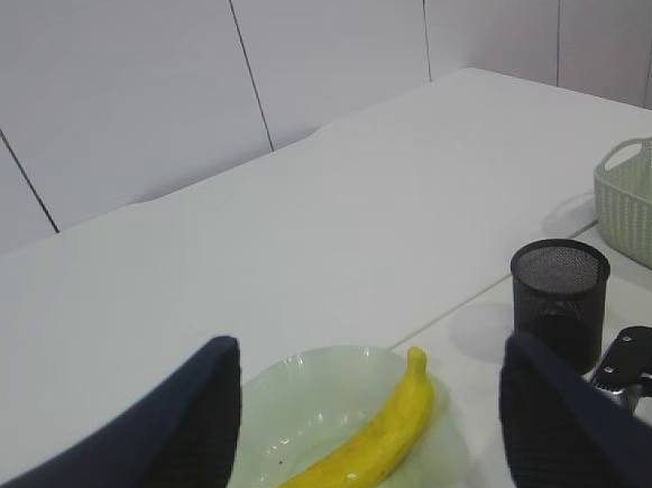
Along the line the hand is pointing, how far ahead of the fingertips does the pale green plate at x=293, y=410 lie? 31.4 centimetres
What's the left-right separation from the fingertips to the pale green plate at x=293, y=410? left 6.6 centimetres
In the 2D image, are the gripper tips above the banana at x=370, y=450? yes
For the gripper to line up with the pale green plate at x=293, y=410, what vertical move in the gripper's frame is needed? down 26.6 centimetres
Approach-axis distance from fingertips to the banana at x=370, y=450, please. 25.5 centimetres
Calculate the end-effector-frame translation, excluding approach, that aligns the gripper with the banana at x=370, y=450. right 0.5 centimetres, then down 25.7 centimetres
